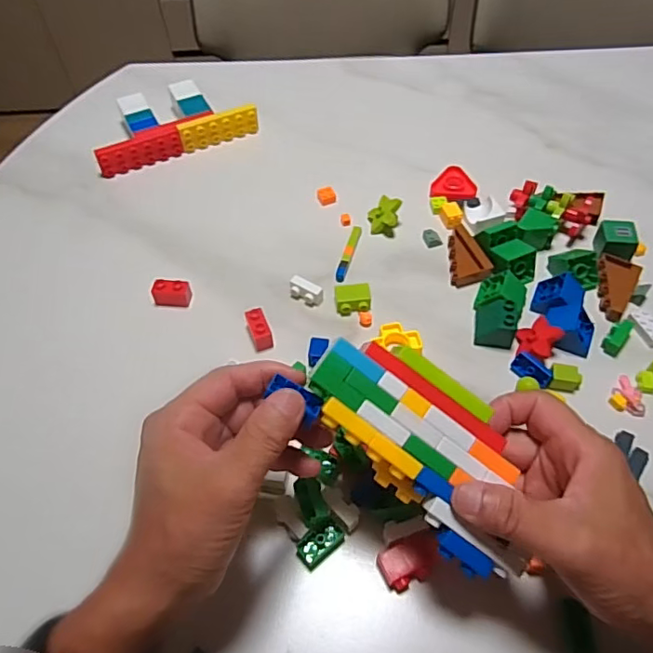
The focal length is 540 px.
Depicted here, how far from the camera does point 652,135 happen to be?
0.620 meters

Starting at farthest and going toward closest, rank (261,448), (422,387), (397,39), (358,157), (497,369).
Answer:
(397,39)
(358,157)
(497,369)
(422,387)
(261,448)

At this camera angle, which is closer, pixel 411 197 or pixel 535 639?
pixel 535 639

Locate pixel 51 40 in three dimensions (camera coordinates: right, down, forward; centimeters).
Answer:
(-93.6, -97.4, 184.7)

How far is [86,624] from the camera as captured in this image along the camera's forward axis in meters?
0.250

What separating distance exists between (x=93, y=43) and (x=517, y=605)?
2147 mm

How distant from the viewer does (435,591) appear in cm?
35.4

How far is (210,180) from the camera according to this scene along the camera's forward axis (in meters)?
0.619

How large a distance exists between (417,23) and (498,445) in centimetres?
100.9

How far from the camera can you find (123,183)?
2.022ft

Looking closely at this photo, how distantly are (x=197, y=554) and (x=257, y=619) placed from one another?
0.394ft

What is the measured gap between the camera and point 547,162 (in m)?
0.617

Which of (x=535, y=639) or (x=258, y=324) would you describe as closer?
(x=535, y=639)

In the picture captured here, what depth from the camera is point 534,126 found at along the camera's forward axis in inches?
25.58

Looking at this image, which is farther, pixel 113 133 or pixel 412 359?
pixel 113 133

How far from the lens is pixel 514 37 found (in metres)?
1.015

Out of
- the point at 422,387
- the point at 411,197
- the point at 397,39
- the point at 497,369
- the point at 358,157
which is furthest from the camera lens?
the point at 397,39

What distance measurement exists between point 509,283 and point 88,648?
398 millimetres

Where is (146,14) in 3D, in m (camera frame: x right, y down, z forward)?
(-0.623, -1.079, 1.877)

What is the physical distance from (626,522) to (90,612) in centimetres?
26.3

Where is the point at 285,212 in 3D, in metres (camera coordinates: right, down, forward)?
(-0.045, -0.123, 0.584)

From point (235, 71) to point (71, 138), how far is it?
226 millimetres

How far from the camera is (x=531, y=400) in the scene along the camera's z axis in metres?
0.319
